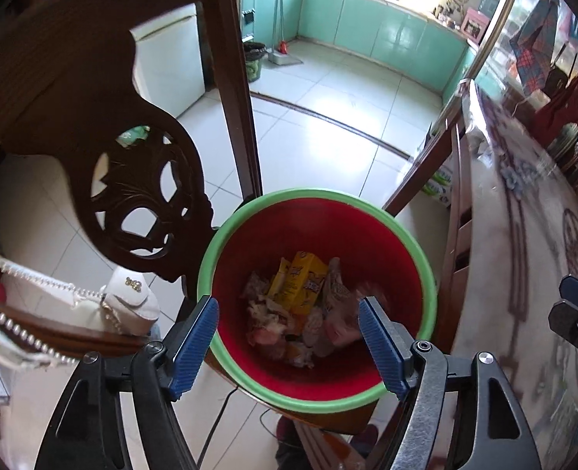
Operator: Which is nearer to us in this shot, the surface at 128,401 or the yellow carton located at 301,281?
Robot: the yellow carton located at 301,281
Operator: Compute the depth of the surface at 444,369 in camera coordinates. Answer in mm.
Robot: 57 mm
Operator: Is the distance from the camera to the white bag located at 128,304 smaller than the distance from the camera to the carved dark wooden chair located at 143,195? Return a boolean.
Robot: false
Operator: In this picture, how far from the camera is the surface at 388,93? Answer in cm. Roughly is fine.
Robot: 158 cm
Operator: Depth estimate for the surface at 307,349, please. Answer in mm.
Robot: 364 mm
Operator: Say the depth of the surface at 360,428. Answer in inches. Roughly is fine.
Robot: 13 in
